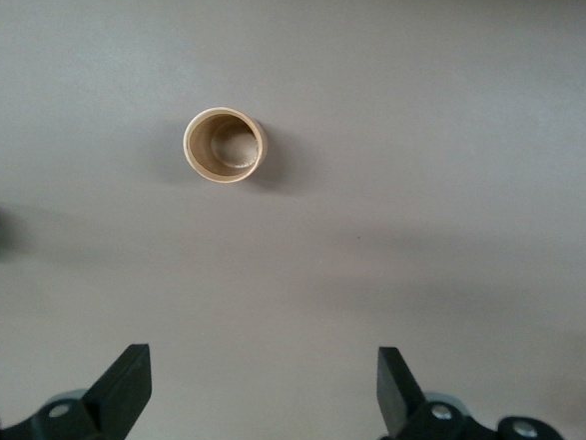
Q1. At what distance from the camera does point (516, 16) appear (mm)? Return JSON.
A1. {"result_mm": 496}

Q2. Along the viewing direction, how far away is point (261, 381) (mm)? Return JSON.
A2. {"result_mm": 601}

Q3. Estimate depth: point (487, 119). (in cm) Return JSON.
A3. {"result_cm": 52.2}

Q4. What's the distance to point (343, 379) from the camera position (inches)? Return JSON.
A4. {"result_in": 23.6}

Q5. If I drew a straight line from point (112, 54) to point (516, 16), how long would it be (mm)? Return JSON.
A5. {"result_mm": 534}

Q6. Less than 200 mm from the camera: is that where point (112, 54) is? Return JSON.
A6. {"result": false}

